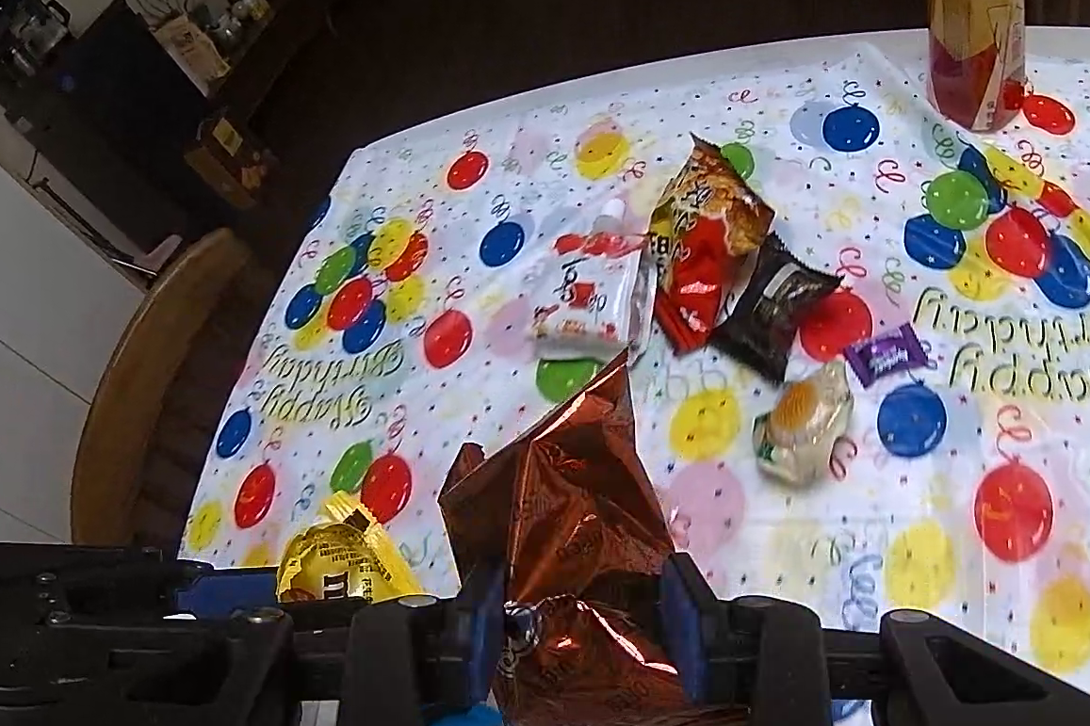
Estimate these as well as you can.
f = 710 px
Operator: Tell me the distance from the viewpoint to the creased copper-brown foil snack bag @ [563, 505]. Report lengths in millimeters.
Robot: 144 mm
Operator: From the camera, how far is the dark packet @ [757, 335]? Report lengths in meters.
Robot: 0.380 m
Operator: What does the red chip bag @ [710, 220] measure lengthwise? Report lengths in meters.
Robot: 0.102 m
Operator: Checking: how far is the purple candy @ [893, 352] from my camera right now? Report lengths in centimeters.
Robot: 35.8 cm
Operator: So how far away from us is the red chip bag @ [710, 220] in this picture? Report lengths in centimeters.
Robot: 38.1 cm
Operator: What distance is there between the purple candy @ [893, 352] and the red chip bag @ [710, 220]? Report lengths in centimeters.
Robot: 12.5 cm
